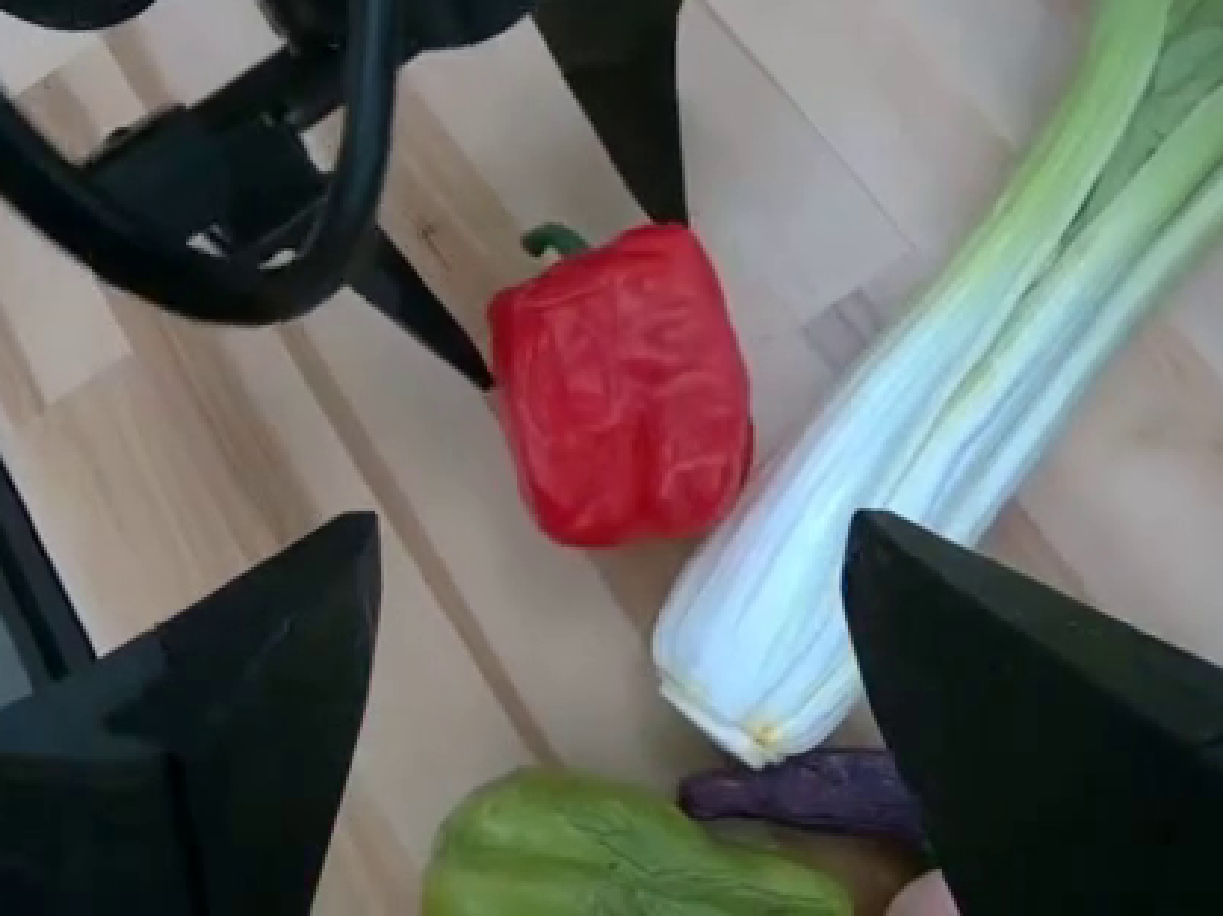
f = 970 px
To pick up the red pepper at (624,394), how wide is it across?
5.9 centimeters
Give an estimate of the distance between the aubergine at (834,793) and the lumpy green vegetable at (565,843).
6.9 centimeters
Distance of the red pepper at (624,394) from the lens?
22.8 centimeters
